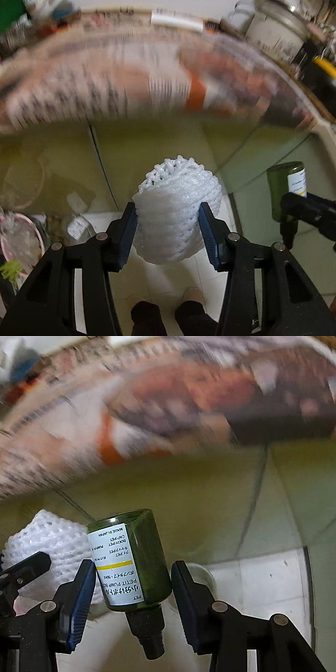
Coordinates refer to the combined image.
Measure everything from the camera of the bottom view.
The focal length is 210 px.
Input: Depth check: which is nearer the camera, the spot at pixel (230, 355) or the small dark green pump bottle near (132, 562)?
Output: the small dark green pump bottle near (132, 562)
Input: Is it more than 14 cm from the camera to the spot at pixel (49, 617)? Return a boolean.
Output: false
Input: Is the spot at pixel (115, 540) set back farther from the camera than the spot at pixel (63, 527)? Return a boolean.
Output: false
